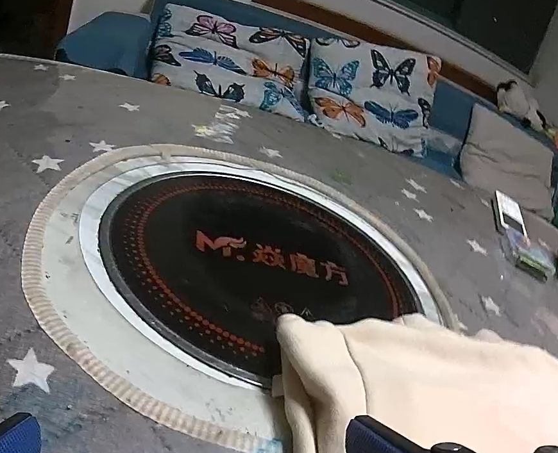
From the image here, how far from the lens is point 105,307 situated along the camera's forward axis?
0.761 ft

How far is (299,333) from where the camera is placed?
228 mm

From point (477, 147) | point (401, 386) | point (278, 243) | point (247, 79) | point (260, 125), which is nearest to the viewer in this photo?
point (401, 386)

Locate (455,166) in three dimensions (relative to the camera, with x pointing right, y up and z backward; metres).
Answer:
(0.895, 0.324, -2.295)

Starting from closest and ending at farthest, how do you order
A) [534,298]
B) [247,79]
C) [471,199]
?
1. [534,298]
2. [471,199]
3. [247,79]

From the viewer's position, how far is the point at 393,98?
2041mm

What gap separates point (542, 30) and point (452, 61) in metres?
1.020

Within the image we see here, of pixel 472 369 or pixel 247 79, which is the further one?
pixel 247 79

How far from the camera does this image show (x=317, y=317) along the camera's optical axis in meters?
0.294

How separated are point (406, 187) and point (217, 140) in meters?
0.241

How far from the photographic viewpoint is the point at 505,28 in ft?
9.435

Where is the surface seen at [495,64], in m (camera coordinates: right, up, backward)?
(1.445, 1.095, -2.786)

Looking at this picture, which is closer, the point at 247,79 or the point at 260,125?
the point at 260,125

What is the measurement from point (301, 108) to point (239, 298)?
5.780 ft

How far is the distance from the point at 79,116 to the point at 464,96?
2.208m

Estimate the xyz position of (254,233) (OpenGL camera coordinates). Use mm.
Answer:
(-18, -5, -352)

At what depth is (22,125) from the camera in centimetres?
37.1

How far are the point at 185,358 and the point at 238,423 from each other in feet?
0.145

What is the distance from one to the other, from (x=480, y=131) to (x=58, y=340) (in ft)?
7.831

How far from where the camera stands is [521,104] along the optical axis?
7.717 feet

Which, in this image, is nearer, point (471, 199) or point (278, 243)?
point (278, 243)

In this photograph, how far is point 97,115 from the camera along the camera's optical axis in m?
0.441

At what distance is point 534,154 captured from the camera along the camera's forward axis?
2306 mm
